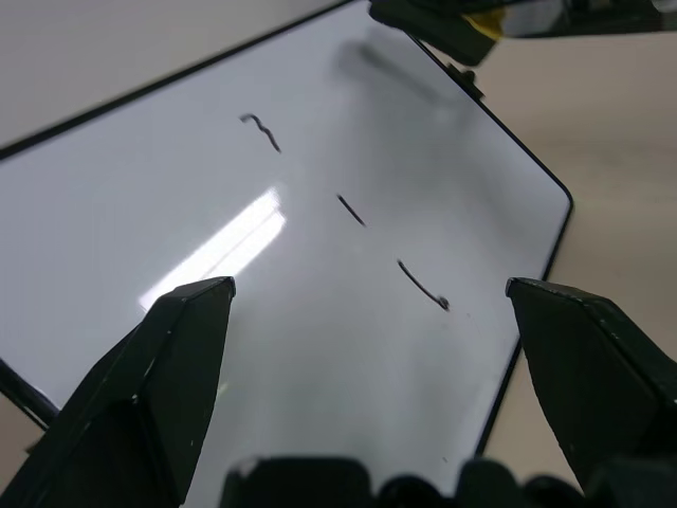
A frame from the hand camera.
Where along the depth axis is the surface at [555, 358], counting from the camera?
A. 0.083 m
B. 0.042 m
A

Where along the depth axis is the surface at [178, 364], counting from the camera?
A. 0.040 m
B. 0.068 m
B

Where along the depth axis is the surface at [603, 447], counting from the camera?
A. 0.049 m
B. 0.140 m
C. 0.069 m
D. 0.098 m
C

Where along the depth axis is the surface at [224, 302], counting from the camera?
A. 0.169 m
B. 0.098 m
B

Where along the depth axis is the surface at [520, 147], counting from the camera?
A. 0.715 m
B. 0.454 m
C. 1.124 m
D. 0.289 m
D

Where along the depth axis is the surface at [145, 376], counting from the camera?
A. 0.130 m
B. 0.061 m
B

